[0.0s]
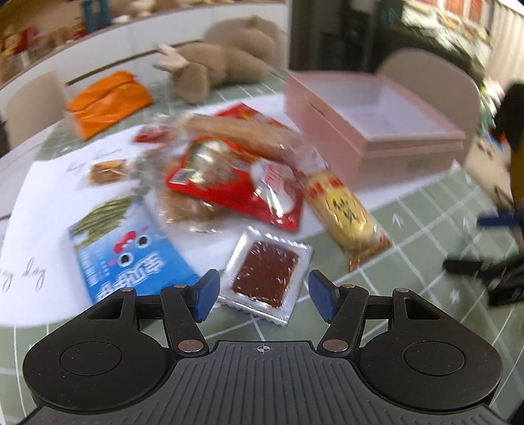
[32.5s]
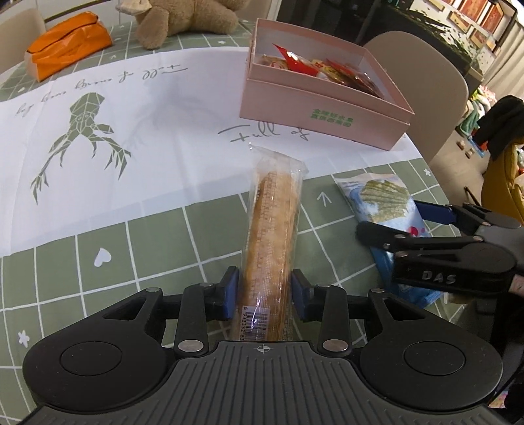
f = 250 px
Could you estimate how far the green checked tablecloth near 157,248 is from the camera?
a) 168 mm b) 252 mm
a) 168 mm
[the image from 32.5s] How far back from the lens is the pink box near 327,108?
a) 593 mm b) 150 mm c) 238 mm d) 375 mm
c) 238 mm
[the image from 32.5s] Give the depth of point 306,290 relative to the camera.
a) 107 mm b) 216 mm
a) 107 mm
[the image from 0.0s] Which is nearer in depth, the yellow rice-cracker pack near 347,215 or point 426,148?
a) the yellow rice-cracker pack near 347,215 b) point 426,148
a) the yellow rice-cracker pack near 347,215
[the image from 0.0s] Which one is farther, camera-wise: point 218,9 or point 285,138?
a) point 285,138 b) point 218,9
b) point 218,9
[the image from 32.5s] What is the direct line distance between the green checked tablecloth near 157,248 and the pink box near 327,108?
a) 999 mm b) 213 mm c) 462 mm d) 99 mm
b) 213 mm
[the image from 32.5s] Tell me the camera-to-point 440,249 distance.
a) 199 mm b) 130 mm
b) 130 mm
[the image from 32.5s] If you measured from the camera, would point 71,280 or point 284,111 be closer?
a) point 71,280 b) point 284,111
a) point 71,280
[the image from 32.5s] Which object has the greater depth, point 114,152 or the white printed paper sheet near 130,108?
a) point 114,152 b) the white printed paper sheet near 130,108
b) the white printed paper sheet near 130,108
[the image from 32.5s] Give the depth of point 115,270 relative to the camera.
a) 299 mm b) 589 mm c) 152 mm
c) 152 mm
